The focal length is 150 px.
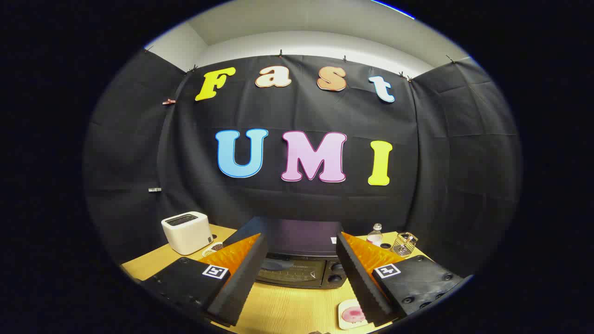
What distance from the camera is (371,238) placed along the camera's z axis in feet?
1.518

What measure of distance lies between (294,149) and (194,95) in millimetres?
943

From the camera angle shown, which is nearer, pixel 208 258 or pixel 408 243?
pixel 208 258

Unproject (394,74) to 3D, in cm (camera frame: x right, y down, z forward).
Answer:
(83.2, -101.8, 87.5)

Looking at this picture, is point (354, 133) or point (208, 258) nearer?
point (208, 258)

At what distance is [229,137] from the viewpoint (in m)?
0.811

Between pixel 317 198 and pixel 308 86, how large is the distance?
0.815 m

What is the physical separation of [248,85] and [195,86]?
0.522 m

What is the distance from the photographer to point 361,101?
33.78 inches

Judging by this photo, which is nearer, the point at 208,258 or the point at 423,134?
the point at 208,258

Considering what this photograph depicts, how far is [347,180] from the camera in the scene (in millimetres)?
849

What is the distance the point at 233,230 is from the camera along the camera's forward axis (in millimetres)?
722

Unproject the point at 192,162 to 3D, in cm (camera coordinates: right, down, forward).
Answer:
(-68.8, -7.7, 78.2)

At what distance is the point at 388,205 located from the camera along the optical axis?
0.865m

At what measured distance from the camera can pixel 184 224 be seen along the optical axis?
40.8cm

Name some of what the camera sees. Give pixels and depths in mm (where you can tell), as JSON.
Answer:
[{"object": "white two-slot toaster", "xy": [187, 232], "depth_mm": 404}, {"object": "small dish", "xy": [211, 250]}, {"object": "wire holder", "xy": [405, 244]}, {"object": "black toaster oven", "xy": [302, 265], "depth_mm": 292}, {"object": "small bottle", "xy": [375, 235], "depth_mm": 458}, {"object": "table", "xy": [279, 309]}]

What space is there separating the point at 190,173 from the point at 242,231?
0.700 meters

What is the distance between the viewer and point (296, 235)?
1.292 ft
